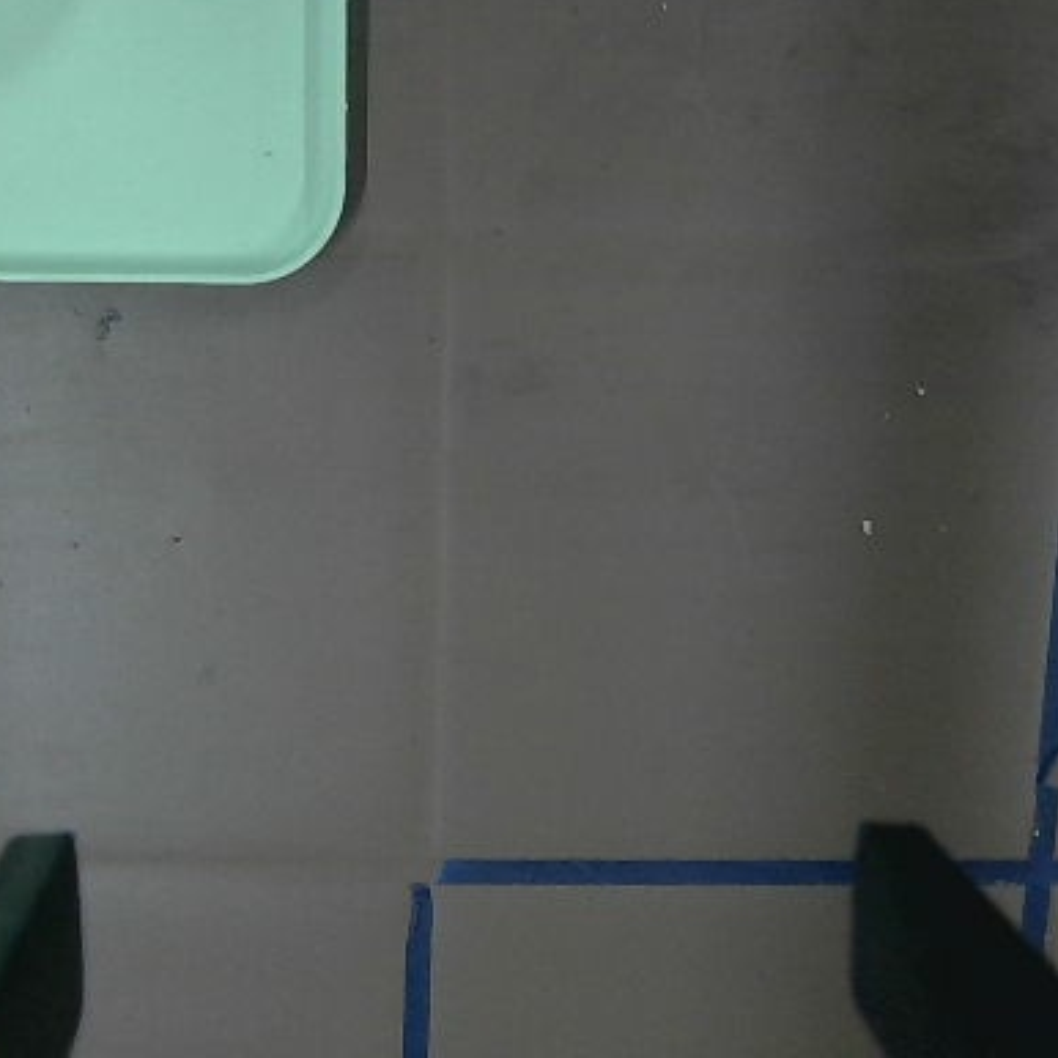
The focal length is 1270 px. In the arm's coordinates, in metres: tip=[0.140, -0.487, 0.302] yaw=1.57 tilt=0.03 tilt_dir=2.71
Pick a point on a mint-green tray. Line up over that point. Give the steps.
Mint-green tray: pixel (113, 105)
Spot straight below the gripper: (394, 503)
Offset right in the picture ~ -0.095 m
Offset up in the picture ~ 0.142 m
Picture right, in the arm's axes = (cos(yaw), sin(yaw)) = (cos(1.57), sin(1.57)) = (0.001, 1.000)
Picture up, in the arm's axes = (-sin(yaw), cos(yaw)) = (-1.000, 0.001)
Move = offset right * picture right + offset up * picture up = -0.095 * (0.001, 1.000) + 0.142 * (-1.000, 0.001) = (-0.142, -0.095) m
New position = tip + move = (0.140, -0.487) + (-0.142, -0.095) = (-0.002, -0.582) m
Length of the move = sqrt((-0.142)**2 + (-0.095)**2) = 0.171 m
Lined up before the move (within 0.02 m)? 0.171 >= 0.02, so no
